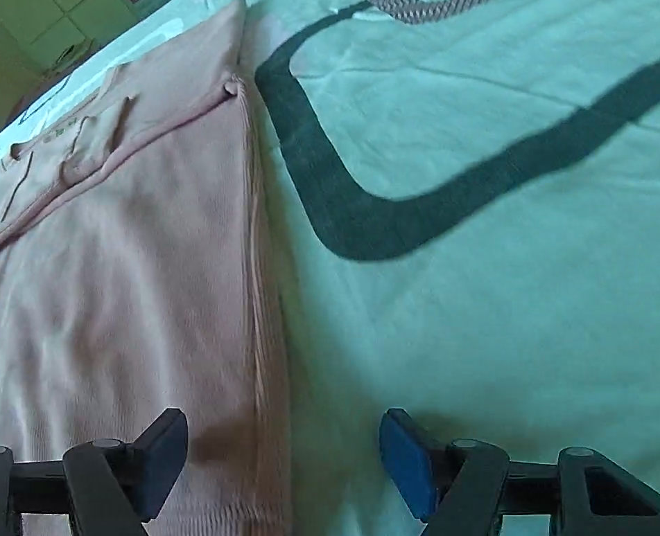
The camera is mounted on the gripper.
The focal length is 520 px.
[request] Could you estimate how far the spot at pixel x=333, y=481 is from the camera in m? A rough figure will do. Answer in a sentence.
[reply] In camera coordinates, the spot at pixel x=333, y=481 has a depth of 0.16 m.
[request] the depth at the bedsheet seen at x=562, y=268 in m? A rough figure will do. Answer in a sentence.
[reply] The range from the camera to the bedsheet seen at x=562, y=268 is 0.16 m.
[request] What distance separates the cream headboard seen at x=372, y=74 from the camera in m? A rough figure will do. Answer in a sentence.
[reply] I can't tell, because I don't see any cream headboard.
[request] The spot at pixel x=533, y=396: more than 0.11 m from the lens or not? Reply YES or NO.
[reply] YES
